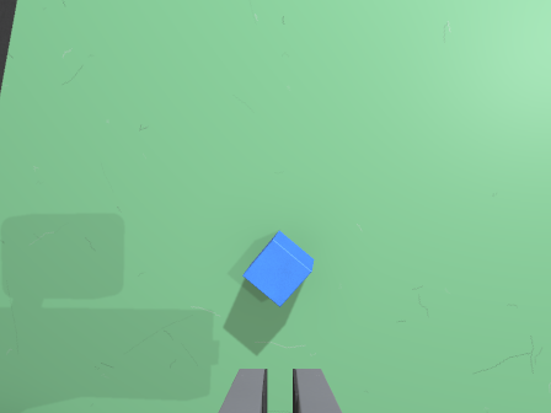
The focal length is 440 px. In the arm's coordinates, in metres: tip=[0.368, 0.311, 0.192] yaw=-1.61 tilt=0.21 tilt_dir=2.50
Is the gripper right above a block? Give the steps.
Block: at (279, 268)
Going straight down, the gripper lands at: (307, 276)
Offset right in the picture ~ -0.013 m
Offset up in the picture ~ 0.010 m
Picture right, in the arm's axes = (cos(yaw), sin(yaw)) = (cos(-1.61), sin(-1.61)) = (-0.039, -0.999)
Picture up, in the arm's axes = (-sin(yaw), cos(yaw)) = (0.999, -0.039)
Move = offset right * picture right + offset up * picture up = -0.013 * (-0.039, -0.999) + 0.010 * (0.999, -0.039) = (0.010, 0.013) m
Target = tip + move = (0.368, 0.311) + (0.010, 0.013) = (0.378, 0.324) m
Length of the move = sqrt(0.010**2 + 0.013**2) = 0.016 m
Lined up (within 0.02 m)? 0.016 < 0.02, so yes
